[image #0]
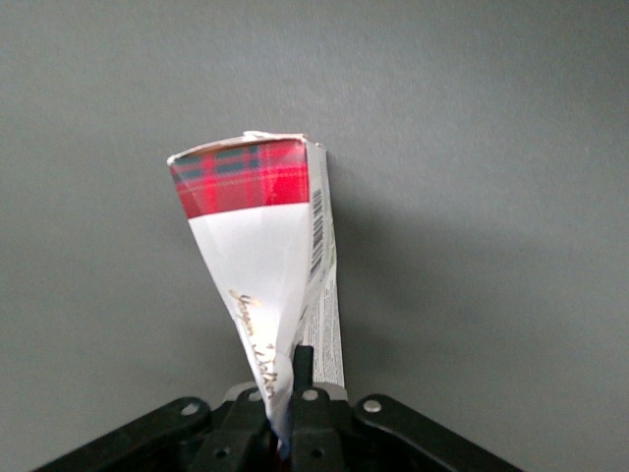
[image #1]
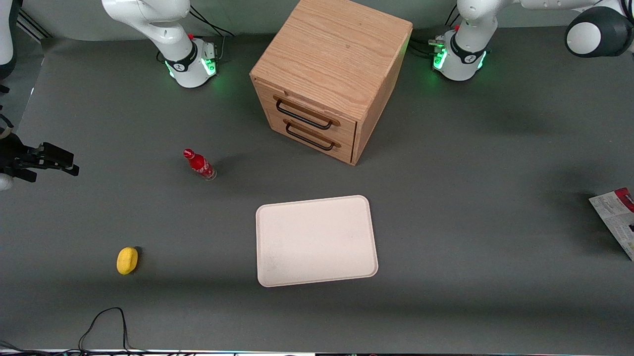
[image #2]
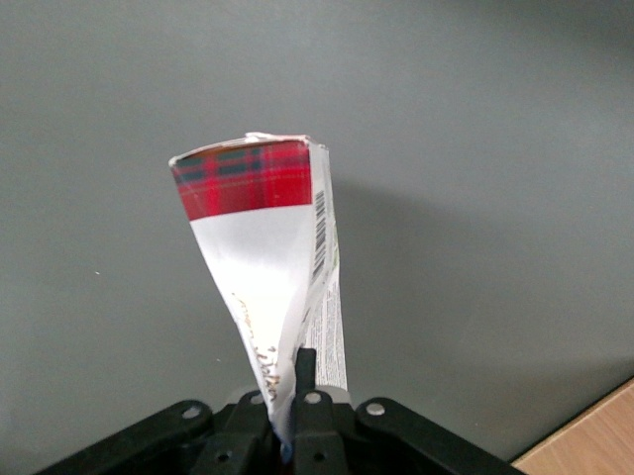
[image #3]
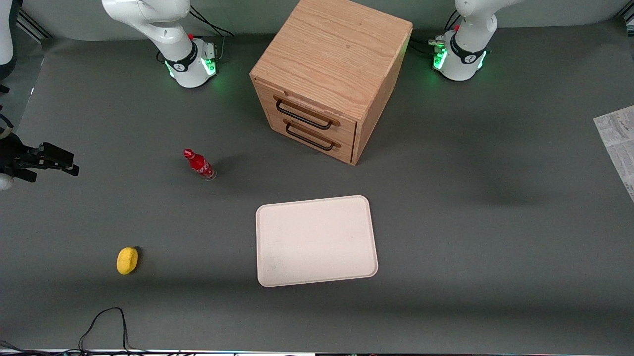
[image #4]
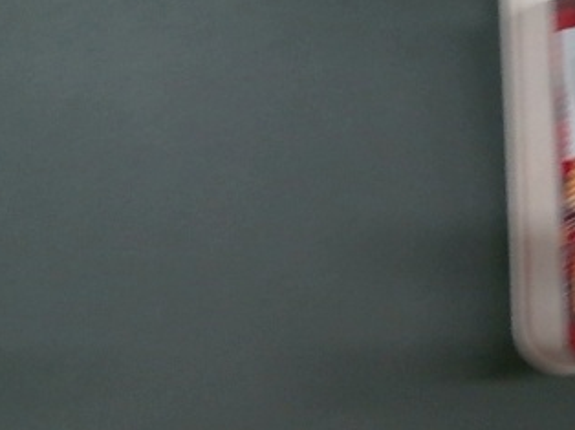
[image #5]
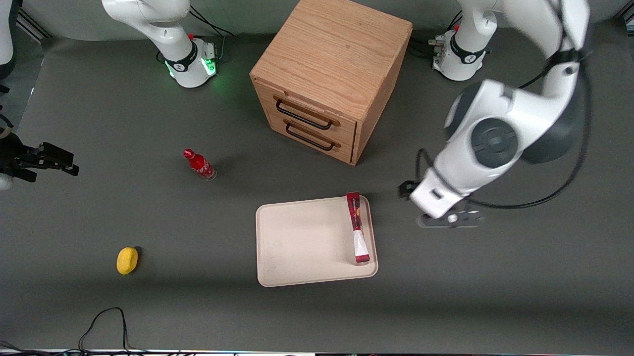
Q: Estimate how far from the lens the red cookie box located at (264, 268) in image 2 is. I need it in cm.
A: Seen from the camera, the red cookie box located at (264, 268) in image 2 lies at a depth of 11.1 centimetres.
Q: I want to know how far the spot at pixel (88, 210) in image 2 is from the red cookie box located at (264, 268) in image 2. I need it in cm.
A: The straight-line distance between the spot at pixel (88, 210) in image 2 and the red cookie box located at (264, 268) in image 2 is 55.6 centimetres.
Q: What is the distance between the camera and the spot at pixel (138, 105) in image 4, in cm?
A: The z-distance from the camera to the spot at pixel (138, 105) in image 4 is 43.3 centimetres.
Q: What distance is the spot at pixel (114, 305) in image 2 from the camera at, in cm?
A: The spot at pixel (114, 305) in image 2 appears at a camera distance of 61.8 centimetres.
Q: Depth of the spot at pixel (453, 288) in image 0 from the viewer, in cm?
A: The estimated depth of the spot at pixel (453, 288) in image 0 from the camera is 21.5 centimetres.
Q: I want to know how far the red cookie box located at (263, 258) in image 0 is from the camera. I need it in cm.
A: The red cookie box located at (263, 258) in image 0 has a depth from the camera of 10.9 centimetres.
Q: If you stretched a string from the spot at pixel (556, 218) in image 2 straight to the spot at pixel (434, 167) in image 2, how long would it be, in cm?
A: The segment joining the spot at pixel (556, 218) in image 2 and the spot at pixel (434, 167) in image 2 has a length of 19.2 centimetres.
